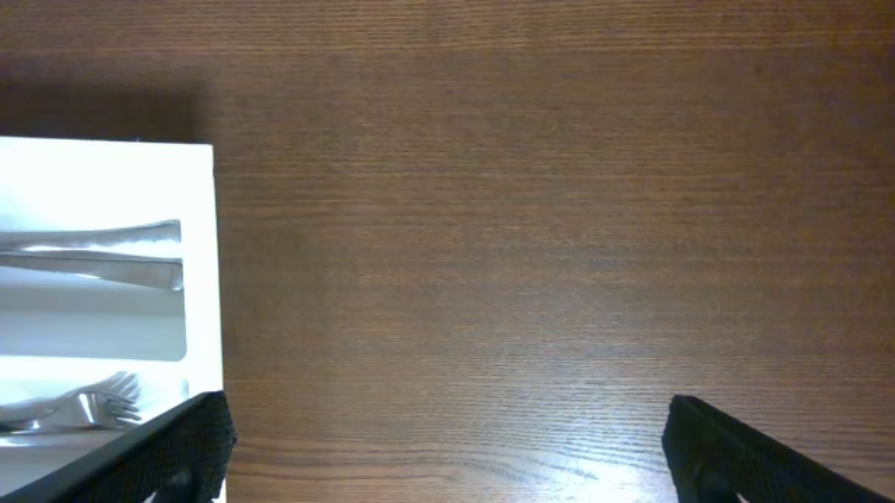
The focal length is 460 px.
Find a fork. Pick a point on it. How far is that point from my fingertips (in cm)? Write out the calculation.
Where the fingertips would meet: at (442, 416), depth ≈ 9.5 cm
Fork: at (91, 410), depth ≈ 28.8 cm
Forward = object depth - fingertip depth = 28.8 - 9.5 = 19.3 cm
Right of the fingertips ≈ -22.5 cm
Down from the fingertips ≈ 6.8 cm
Distance = √(forward² + right² + down²) = √(19.3² + (-22.5)² + 6.8²) = 30.4 cm
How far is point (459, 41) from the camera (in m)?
0.270
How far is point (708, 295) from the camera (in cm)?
28.8
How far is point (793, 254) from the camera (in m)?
0.286
